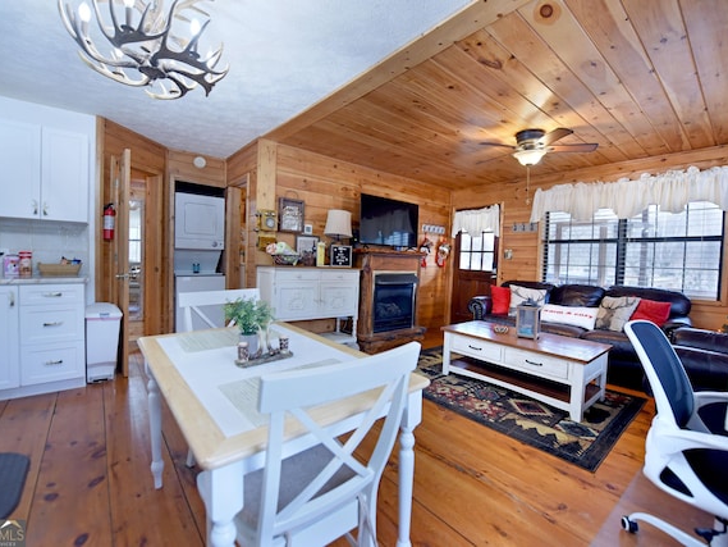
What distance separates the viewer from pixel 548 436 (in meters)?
2.22

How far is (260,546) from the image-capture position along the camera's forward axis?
79 centimetres

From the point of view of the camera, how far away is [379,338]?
425 cm

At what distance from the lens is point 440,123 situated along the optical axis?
3080 millimetres

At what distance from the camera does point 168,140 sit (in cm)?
371

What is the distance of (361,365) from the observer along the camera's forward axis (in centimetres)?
78

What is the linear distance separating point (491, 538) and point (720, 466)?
33.2 inches

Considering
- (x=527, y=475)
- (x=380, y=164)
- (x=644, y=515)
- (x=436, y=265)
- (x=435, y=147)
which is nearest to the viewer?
(x=644, y=515)

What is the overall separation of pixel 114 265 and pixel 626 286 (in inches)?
222

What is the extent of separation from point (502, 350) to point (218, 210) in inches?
153

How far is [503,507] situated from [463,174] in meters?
4.26

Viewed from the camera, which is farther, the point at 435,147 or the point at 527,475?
the point at 435,147

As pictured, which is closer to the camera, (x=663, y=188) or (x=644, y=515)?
(x=644, y=515)

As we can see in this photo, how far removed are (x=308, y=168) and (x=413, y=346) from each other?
11.8 ft

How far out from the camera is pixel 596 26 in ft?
5.91

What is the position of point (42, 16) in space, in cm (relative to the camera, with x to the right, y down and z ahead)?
(-176, -140, 177)

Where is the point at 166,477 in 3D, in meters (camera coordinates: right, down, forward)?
(-1.02, 1.05, 1.69)

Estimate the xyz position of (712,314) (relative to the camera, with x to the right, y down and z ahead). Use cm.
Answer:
(362, 43, 362)

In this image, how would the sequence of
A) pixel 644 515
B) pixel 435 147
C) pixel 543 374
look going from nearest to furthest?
pixel 644 515 → pixel 543 374 → pixel 435 147

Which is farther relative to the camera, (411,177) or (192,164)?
(411,177)

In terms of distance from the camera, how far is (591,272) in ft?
14.6

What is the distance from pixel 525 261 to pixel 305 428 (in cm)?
484

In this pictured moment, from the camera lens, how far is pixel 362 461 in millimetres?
1906
